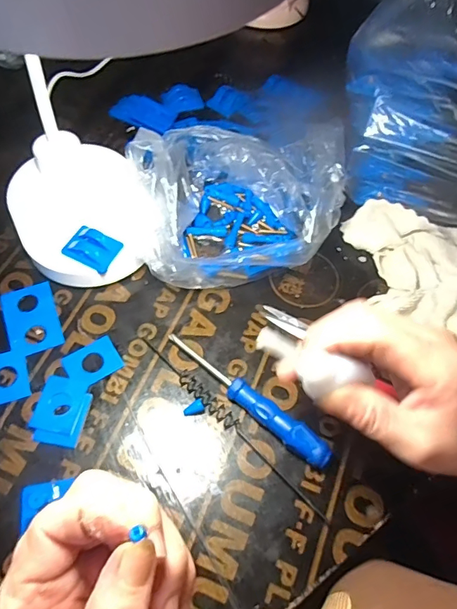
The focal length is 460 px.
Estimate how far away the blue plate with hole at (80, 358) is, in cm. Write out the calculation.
Edges: (67, 377), (116, 349)
Actual size across the line of sight ≈ 4.5 cm
Size in pixels = sqrt((116 - 67)^2 + (377 - 349)^2) = 56 px
Distance from the camera = focal length * actual size / size in pixels = 460 * 4.5 / 56 = 37.0 cm
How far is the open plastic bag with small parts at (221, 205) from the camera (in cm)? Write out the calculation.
Edges: (125, 155), (344, 155)
Actual size across the line of sight ≈ 19.3 cm
Size in pixels = 344 - 125 = 219 px
Distance from the camera = focal length * actual size / size in pixels = 460 * 19.3 / 219 = 40.5 cm
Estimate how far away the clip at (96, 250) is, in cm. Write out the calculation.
Edges: (71, 238), (113, 260)
Actual size across the line of sight ≈ 4.0 cm
Size in pixels = sqrt((113 - 71)^2 + (260 - 238)^2) = 47 px
Distance from the camera = focal length * actual size / size in pixels = 460 * 4.0 / 47 = 39.1 cm
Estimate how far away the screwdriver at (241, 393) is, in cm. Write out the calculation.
Edges: (173, 334), (328, 462)
Actual size across the line of sight ≈ 15.4 cm
Size in pixels = sqrt((328 - 173)^2 + (462 - 334)^2) = 201 px
Distance from the camera = focal length * actual size / size in pixels = 460 * 15.4 / 201 = 35.2 cm
